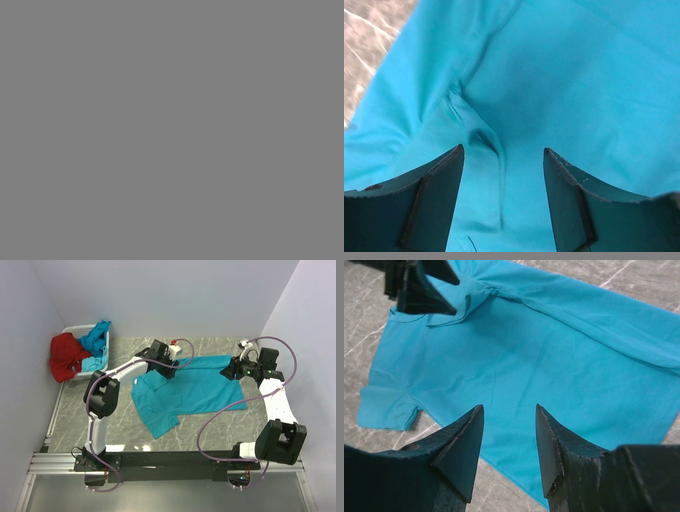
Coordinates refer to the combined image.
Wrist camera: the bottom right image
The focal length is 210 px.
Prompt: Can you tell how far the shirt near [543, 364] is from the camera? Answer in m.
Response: The camera is 0.355m from the shirt near [543, 364].

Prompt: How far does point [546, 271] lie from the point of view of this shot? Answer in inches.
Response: The depth is 15.6in.

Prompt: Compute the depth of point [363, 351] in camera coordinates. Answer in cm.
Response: About 48.2cm.

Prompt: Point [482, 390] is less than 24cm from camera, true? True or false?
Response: False

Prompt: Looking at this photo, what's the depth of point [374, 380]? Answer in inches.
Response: It's roughly 17.6in from the lens.

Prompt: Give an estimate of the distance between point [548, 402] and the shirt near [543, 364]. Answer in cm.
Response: roughly 6.6cm

